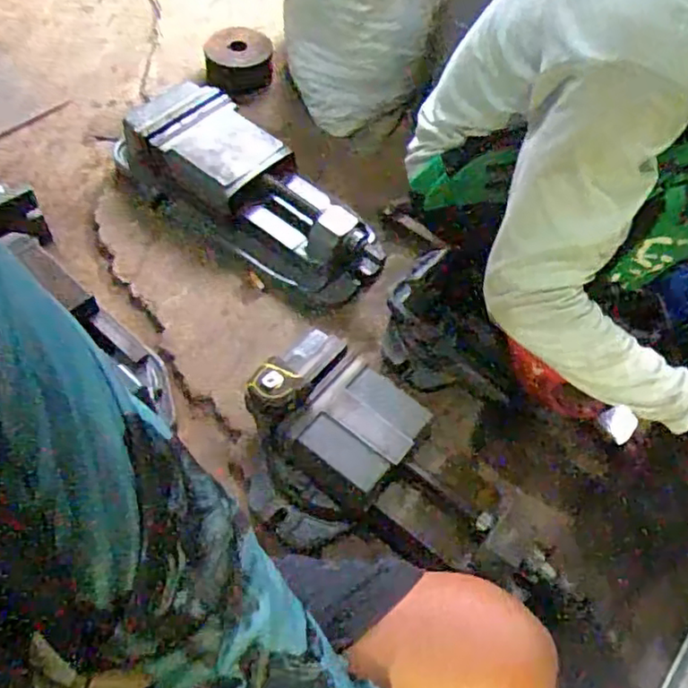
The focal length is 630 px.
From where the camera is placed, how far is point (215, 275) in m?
1.243

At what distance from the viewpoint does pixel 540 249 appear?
670 mm

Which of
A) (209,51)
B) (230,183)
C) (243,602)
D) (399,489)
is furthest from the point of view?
(209,51)

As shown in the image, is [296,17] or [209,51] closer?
[296,17]

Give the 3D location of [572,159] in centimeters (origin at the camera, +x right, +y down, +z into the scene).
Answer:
(22.1, -17.9, 61.0)

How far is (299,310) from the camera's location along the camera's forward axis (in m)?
1.195

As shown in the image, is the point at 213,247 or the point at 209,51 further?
the point at 209,51

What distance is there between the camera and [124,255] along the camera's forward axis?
1270mm

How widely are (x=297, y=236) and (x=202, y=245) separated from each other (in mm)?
199

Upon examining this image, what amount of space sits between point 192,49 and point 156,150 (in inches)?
18.21

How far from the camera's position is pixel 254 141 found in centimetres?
122.5

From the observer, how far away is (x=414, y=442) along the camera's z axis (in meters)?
0.877

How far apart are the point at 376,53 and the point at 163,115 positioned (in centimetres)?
46.9

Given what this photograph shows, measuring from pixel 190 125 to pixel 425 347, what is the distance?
634 mm

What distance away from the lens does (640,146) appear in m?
0.579

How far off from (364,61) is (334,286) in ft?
1.778

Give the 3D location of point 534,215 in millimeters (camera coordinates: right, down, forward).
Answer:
(201, -135, 665)

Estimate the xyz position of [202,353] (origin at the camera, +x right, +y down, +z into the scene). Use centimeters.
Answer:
(-25.7, 1.7, 114.0)

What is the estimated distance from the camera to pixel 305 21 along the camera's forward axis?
1.349m

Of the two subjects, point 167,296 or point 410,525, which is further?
point 167,296

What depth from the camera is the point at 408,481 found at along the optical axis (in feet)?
2.815

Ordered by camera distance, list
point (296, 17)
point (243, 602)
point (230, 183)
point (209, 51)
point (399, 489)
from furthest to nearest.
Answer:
point (209, 51) → point (296, 17) → point (230, 183) → point (399, 489) → point (243, 602)

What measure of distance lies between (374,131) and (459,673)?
1.256 metres
